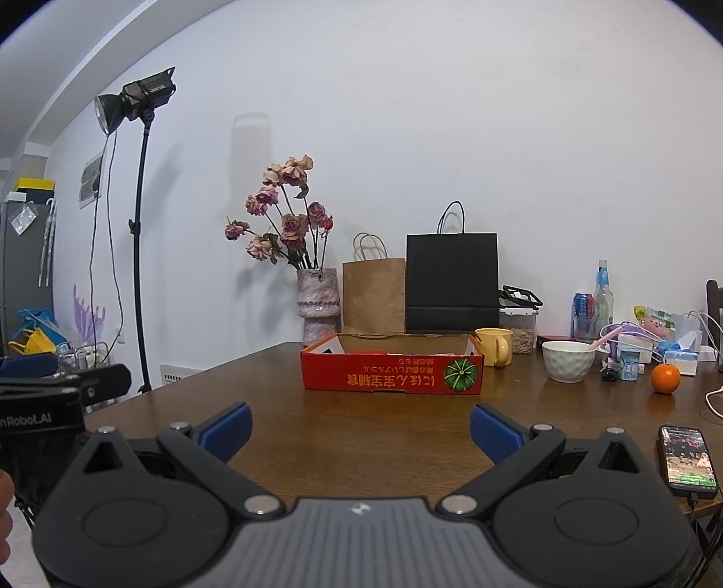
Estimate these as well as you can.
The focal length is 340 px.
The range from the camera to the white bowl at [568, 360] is 54.8 cm.
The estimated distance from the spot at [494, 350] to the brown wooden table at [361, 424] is 40.9 cm.
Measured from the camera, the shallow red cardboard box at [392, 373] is 57.3 cm away.
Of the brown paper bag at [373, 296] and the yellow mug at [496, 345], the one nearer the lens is the yellow mug.
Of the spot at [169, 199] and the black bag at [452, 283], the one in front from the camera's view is the black bag at [452, 283].
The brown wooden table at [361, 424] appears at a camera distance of 45.2 cm.
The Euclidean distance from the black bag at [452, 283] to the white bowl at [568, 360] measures 39.2 cm.
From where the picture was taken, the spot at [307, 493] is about 28.9 cm away.
